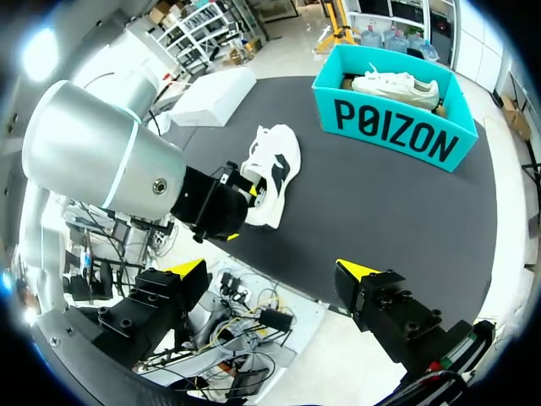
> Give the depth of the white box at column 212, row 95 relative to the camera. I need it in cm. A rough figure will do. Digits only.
61
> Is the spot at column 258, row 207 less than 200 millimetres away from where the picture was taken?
Nope
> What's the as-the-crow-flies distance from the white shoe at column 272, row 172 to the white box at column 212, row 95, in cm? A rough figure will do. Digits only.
49
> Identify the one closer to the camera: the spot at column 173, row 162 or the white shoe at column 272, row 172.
spot at column 173, row 162
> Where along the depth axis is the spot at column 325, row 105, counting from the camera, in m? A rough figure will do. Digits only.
0.37
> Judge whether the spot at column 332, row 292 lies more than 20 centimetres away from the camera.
Yep
